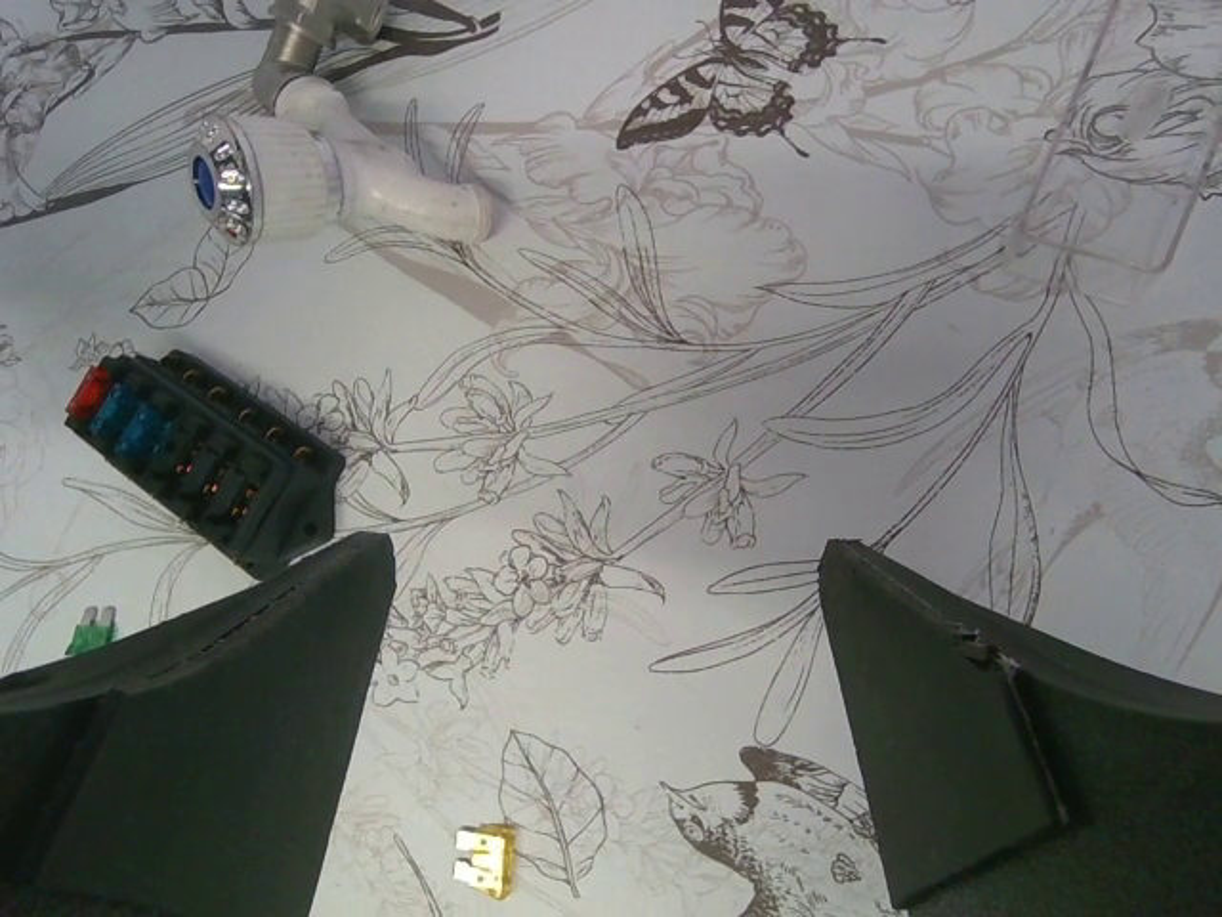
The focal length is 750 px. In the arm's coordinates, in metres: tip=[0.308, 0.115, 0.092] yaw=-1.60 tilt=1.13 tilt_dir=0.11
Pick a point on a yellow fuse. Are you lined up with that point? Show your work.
Yellow fuse: at (485, 864)
Going straight down, the gripper lands at: (675, 583)
Error right in the image: about -0.062 m
Error up in the image: about -0.085 m
Image right, in the arm's axes = (cos(yaw), sin(yaw)) = (cos(-1.60), sin(-1.60)) = (-0.029, -1.000)
Image up, in the arm's axes = (-sin(yaw), cos(yaw)) = (1.000, -0.029)
Move = error right * image right + error up * image up = -0.062 * (-0.029, -1.000) + (-0.085) * (1.000, -0.029) = (-0.083, 0.064) m
Target = tip + move = (0.308, 0.115) + (-0.083, 0.064) = (0.225, 0.179) m
Length of the move = sqrt((-0.083)^2 + 0.064^2) = 0.105 m
Lined up (within 0.02 m)? 0.105 >= 0.02, so no
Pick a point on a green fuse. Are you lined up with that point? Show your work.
Green fuse: at (90, 629)
Going straight down, the gripper lands at: (675, 583)
Error right in the image: about -0.231 m
Error up in the image: about -0.015 m
Image right, in the arm's axes = (cos(yaw), sin(yaw)) = (cos(-1.60), sin(-1.60)) = (-0.029, -1.000)
Image up, in the arm's axes = (-sin(yaw), cos(yaw)) = (1.000, -0.029)
Move = error right * image right + error up * image up = -0.231 * (-0.029, -1.000) + (-0.015) * (1.000, -0.029) = (-0.008, 0.231) m
Target = tip + move = (0.308, 0.115) + (-0.008, 0.231) = (0.300, 0.346) m
Length of the move = sqrt((-0.008)^2 + 0.231^2) = 0.231 m
Lined up (within 0.02 m)? 0.231 >= 0.02, so no
